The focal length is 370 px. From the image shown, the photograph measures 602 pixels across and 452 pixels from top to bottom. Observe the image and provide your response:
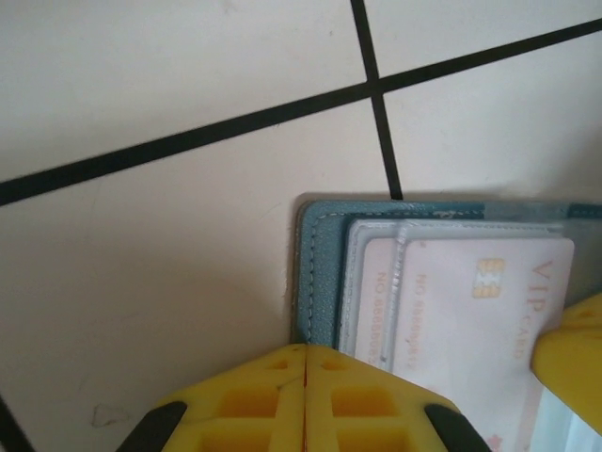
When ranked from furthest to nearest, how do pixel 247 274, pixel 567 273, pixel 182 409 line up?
1. pixel 567 273
2. pixel 247 274
3. pixel 182 409

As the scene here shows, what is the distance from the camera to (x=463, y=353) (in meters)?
0.10

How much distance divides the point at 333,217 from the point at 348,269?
13 millimetres

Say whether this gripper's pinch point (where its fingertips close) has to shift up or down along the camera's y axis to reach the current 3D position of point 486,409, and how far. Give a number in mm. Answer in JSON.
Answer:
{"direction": "down", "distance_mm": 21}

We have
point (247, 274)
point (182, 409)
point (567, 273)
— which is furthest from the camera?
point (567, 273)

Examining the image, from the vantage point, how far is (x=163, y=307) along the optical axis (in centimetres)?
8.0

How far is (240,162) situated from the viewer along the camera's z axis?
81mm

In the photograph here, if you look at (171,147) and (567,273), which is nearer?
(171,147)

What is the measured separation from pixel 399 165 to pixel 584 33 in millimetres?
84

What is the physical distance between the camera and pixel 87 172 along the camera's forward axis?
70mm

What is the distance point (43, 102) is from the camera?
0.214 feet

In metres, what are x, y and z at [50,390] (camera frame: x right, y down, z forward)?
(-0.050, 0.032, 0.073)

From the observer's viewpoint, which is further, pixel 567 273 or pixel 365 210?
pixel 567 273

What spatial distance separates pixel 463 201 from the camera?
11.0 centimetres

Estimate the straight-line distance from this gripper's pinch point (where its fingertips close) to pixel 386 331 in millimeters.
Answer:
22

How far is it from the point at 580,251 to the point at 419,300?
7.2cm

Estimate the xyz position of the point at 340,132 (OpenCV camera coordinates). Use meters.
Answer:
(0.010, -0.023, 0.090)

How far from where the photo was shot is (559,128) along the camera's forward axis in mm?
123

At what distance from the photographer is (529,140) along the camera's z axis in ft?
0.39

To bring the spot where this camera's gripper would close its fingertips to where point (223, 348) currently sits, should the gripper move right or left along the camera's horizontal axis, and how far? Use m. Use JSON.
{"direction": "left", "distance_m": 0.019}

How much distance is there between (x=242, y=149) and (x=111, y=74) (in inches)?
1.11

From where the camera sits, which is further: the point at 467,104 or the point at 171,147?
the point at 467,104

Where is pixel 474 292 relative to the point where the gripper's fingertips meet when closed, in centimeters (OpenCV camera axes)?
(4.7, -1.7, 0.8)

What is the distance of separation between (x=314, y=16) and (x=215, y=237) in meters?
0.05

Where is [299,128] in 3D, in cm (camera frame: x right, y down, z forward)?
(0.0, -2.3, 8.6)

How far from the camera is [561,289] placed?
4.42 inches

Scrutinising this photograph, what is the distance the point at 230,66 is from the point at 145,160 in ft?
0.09
